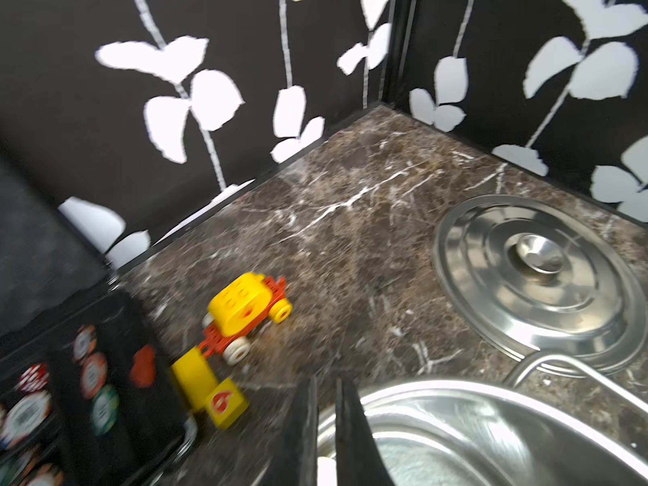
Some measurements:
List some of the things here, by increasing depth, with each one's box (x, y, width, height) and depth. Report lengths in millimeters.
yellow toy block: [205, 378, 44, 51], 267 mm
poker chip: [91, 385, 28, 50], 270 mm
poker chip: [81, 352, 26, 48], 288 mm
poker chip: [18, 363, 31, 30], 290 mm
yellow toy block: [171, 347, 47, 66], 293 mm
white object: [222, 337, 29, 29], 299 mm
poker chip: [73, 325, 23, 37], 307 mm
white object: [95, 36, 114, 48], 336 mm
white object: [144, 96, 46, 67], 360 mm
white object: [191, 70, 53, 61], 396 mm
white object: [569, 42, 69, 58], 417 mm
white object: [523, 36, 59, 63], 447 mm
white object: [492, 145, 56, 31], 563 mm

